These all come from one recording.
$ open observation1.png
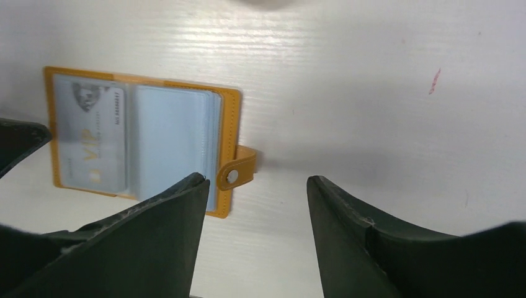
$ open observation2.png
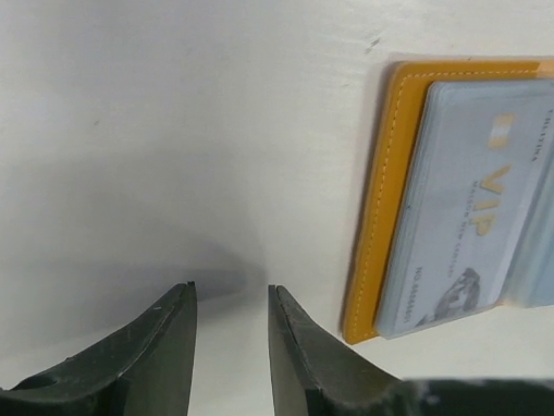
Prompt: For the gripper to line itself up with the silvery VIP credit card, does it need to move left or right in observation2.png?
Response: right

